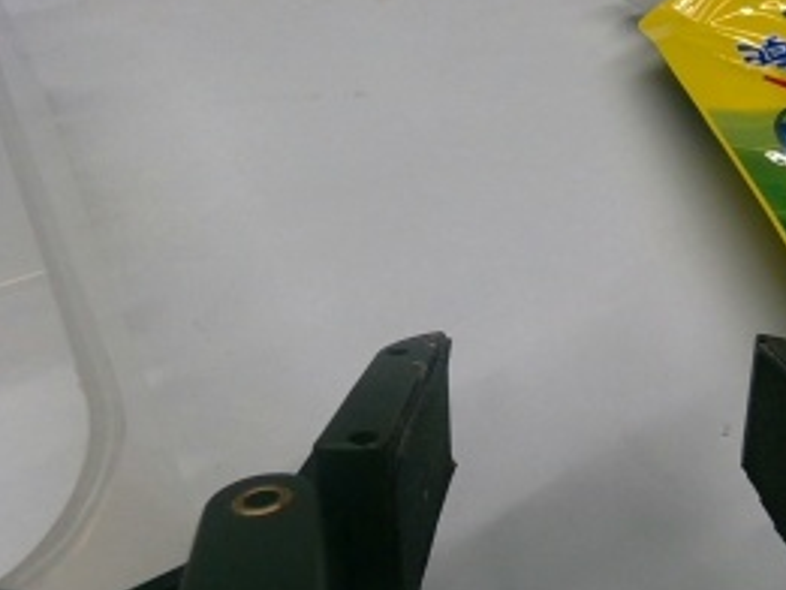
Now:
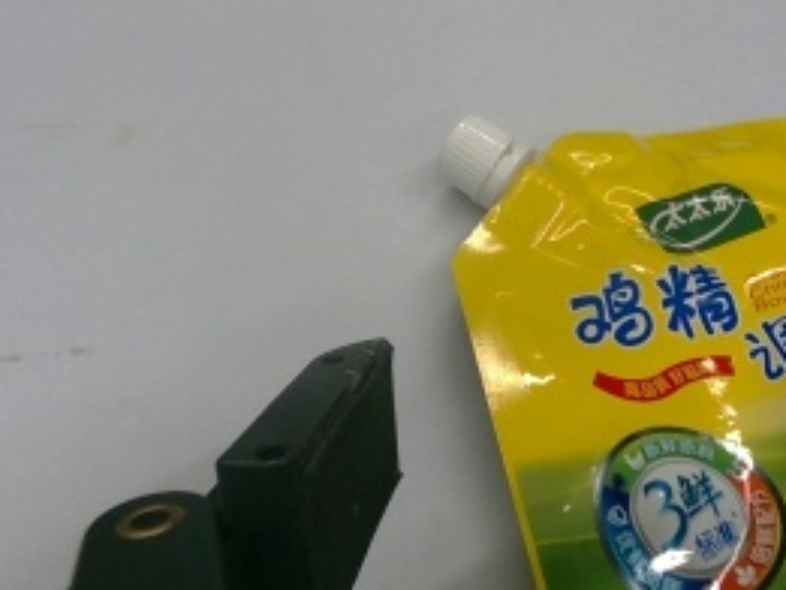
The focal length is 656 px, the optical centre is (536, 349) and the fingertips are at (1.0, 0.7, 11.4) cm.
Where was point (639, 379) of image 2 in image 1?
out of view
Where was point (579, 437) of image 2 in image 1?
[757, 101]
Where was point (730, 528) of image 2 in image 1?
out of view
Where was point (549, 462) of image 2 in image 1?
[736, 111]
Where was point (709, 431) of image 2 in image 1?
out of view
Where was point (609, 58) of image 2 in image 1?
out of view
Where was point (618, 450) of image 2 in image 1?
out of view
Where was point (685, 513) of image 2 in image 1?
out of view
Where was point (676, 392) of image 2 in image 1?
out of view
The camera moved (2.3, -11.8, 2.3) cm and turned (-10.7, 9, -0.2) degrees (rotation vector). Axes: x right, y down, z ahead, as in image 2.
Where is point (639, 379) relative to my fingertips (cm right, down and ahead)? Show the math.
Match in image 1: out of view, so can't triangulate
Depth by eye ≈ 15.7 cm
Right of the camera = (x - centre x) · depth / focal length = (639 - 536) · 15.7 / 656 = 2.5 cm
Down from the camera = (y - centre y) · depth / focal length = (379 - 349) · 15.7 / 656 = 0.7 cm
Offset = (right, down, depth) - fingertips = (2.5, 0.7, 15.7) - (1.0, 0.7, 11.4) = (1.5, 0.0, 4.3) cm
Is that point where the fingertips would close? no
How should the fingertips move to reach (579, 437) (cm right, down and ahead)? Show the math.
Match in image 1: (757, 101)
Lens distortion: small
Corrected for the turn = (757, 101) rotated by (10.7, -9, 0.2) degrees = (663, -37)
Parallax in y = -37 - 437 = -474 px
Pixels from centre = -37 - 349 = -386 px
Depth = (focal length · move down - pixels from centre · move ahead) / parallax = (656 · (-11.8) - (-386) · 2.3) / (-474) = (-7740.8 - (-887.8)) / (-474) = -6853 / (-474) = 14.5 cm
Right of the camera = (x - centre x) · depth / focal length = (579 - 536) · 14.5 / 656 = 1.0 cm
Down from the camera = (y - centre y) · depth / focal length = (437 - 349) · 14.5 / 656 = 1.9 cm
Offset = (right, down, depth) - fingertips = (1.0, 1.9, 14.5) - (1.0, 0.7, 11.4) = (0.0, 1.2, 3.1) cm
Is that point where the fingertips would close? no
